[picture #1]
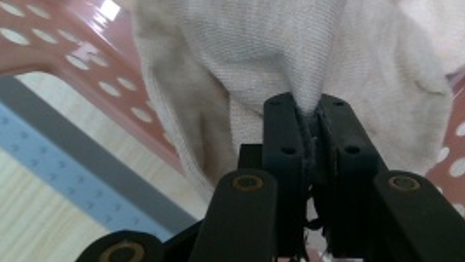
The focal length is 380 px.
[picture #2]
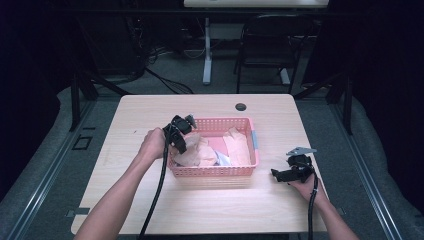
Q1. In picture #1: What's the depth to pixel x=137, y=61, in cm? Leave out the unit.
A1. 17.8

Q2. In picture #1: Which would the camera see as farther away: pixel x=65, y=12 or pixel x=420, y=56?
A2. pixel x=65, y=12

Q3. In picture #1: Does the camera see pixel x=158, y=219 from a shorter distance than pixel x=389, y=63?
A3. Yes.

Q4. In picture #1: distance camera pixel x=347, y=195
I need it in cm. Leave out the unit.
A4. 7.9

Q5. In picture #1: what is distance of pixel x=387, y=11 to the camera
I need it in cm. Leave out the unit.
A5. 13.8

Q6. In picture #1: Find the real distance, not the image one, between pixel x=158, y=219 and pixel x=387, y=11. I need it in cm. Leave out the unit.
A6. 11.1

